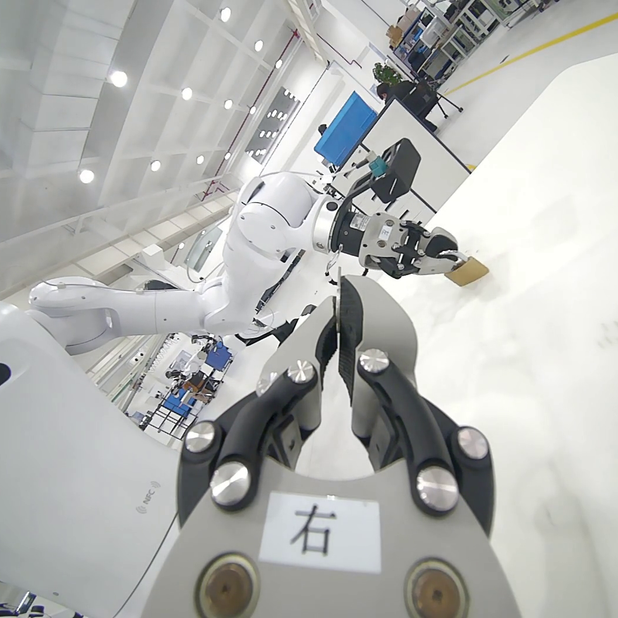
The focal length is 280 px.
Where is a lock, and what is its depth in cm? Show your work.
Position in the image: (470, 270)
Endpoints: (454, 282), (481, 263)
Apparent size = √((481 - 454)² + (282 - 263)²) = 33 px
True size ≈ 4.0 cm
Depth = focal length · true size / apparent size = 280 · 4.0 / 33 = 33.9 cm
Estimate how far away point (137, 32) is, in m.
3.034
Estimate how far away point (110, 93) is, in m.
3.325
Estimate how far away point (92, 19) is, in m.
2.535
